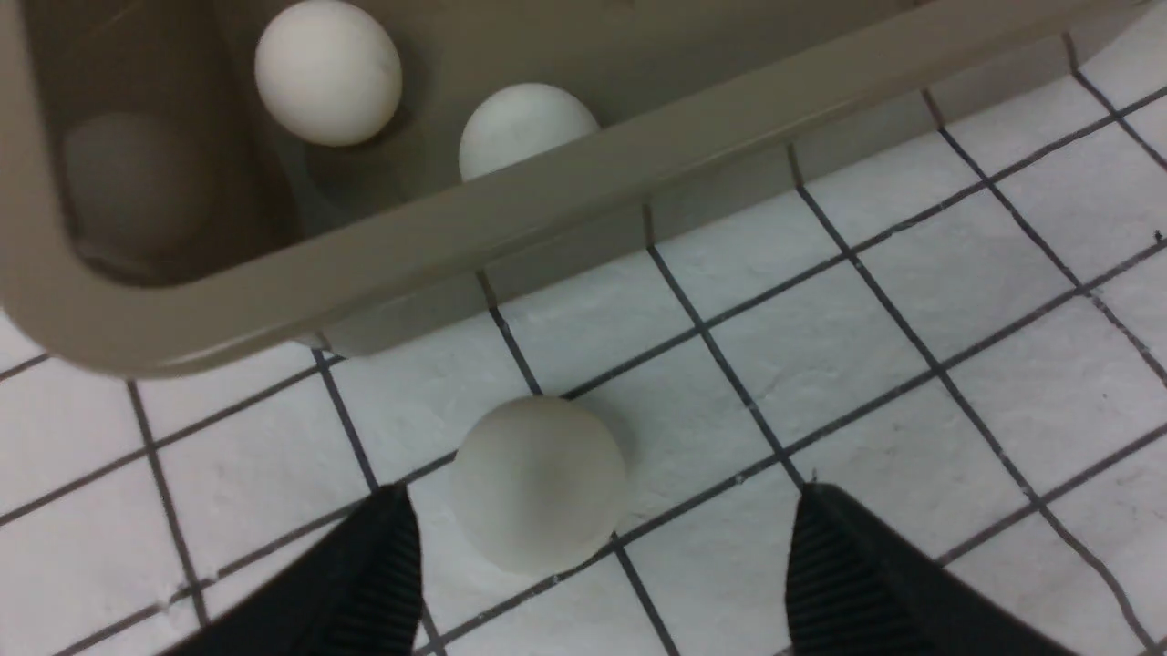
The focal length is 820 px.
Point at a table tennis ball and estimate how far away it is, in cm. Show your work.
Location: (536, 476)
Endpoints: (475, 548), (601, 422)
Size in the image = √((601 - 475)² + (548 - 422)²) = 178 px
True size ≈ 4.1 cm
Depth = focal length · true size / size in the image = 820 · 4.1 / 178 = 18.9 cm
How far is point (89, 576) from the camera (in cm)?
20.8
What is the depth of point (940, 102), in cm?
22.4
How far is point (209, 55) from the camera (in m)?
0.245
